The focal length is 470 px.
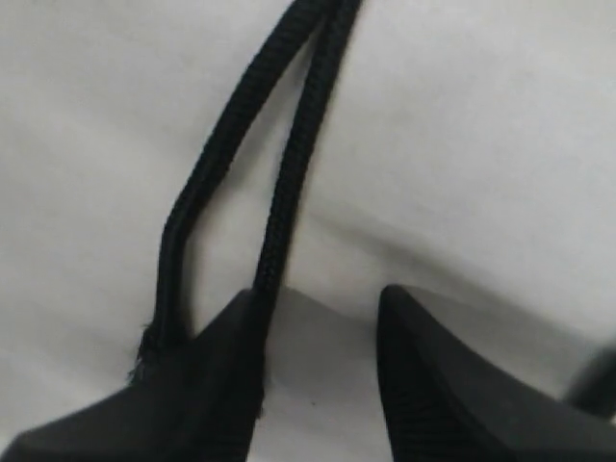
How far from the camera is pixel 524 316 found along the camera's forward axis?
0.12 meters

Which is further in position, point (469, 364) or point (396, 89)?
point (396, 89)

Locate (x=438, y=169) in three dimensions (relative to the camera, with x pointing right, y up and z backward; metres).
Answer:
(0.032, 0.010, -0.115)

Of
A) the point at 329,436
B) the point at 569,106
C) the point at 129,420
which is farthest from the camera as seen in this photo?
the point at 329,436

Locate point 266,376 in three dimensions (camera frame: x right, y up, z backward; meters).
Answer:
(-0.011, -0.046, -0.134)

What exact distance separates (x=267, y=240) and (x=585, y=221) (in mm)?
76

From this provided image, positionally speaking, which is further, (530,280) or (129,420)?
(530,280)

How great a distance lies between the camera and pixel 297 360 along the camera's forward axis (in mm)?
131

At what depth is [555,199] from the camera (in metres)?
0.11

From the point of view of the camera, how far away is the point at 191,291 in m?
0.13

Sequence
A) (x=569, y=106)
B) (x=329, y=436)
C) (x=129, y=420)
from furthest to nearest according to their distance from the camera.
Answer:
1. (x=329, y=436)
2. (x=569, y=106)
3. (x=129, y=420)

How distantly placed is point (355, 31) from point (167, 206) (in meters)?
0.07

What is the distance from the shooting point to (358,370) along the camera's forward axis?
130 millimetres

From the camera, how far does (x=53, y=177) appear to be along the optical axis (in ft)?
0.42

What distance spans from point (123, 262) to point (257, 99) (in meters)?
0.06

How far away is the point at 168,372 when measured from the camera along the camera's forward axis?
77 mm

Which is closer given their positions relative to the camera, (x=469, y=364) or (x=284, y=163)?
(x=469, y=364)

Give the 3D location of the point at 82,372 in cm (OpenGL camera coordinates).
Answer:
(-6.6, -4.7, -14.1)

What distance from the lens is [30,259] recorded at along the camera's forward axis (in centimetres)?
13.4

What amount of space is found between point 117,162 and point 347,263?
6.5 centimetres

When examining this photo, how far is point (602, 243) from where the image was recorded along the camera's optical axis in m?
0.11

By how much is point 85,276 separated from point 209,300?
36mm

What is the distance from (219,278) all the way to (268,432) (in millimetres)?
49
